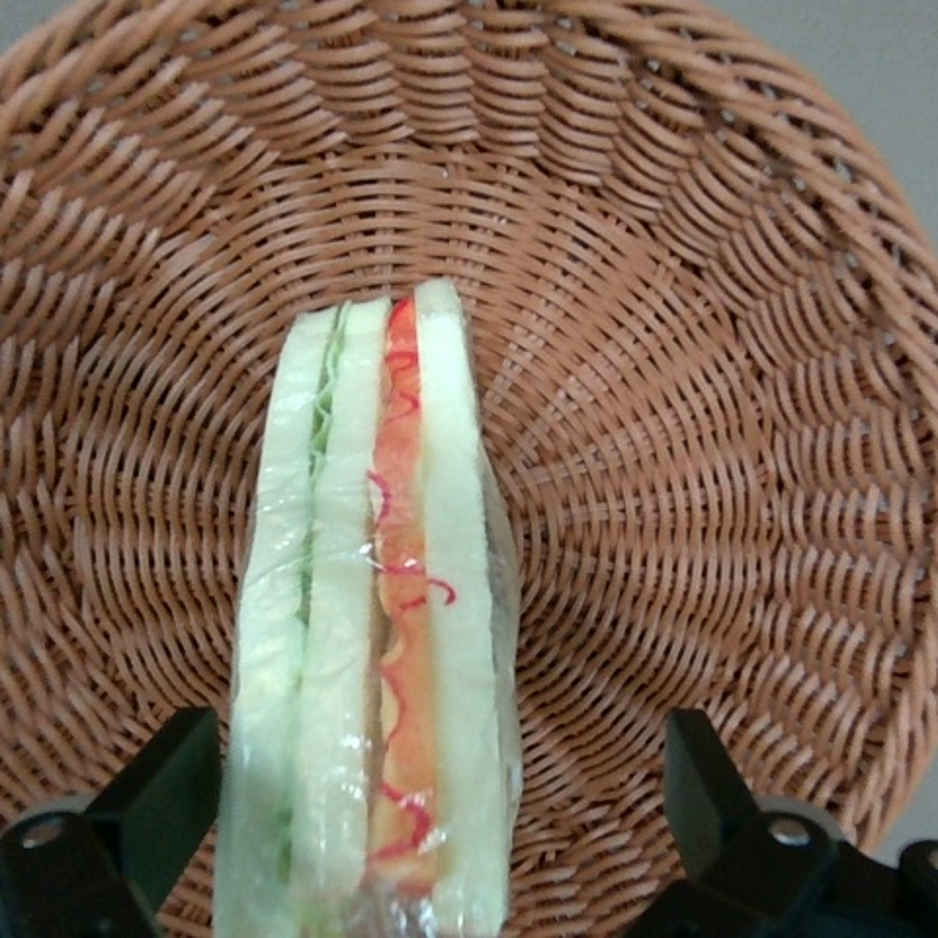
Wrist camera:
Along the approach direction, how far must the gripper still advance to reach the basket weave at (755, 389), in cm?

7.3cm

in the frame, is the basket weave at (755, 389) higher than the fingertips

Yes

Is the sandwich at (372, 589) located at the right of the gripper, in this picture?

No

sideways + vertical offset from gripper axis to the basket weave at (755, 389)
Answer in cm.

8.7cm to the right, then 6.8cm up

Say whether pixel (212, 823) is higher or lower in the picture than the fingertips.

Lower

